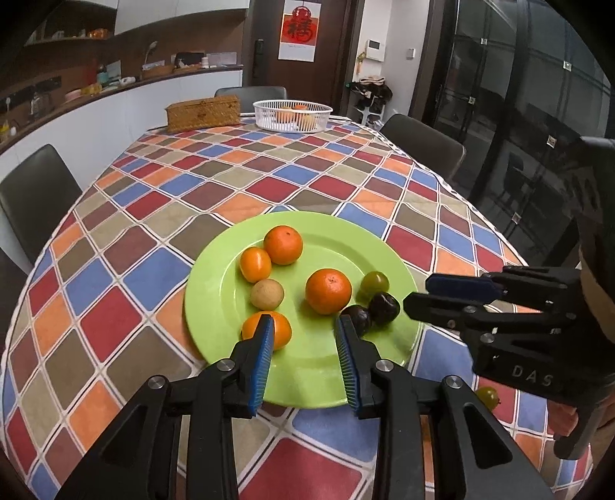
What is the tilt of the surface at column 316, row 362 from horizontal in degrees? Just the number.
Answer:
24
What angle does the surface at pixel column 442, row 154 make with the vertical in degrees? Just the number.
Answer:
26
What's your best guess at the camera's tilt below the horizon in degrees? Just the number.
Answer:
42
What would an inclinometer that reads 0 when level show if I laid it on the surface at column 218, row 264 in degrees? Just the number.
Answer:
18
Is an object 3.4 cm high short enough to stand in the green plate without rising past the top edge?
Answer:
Nope
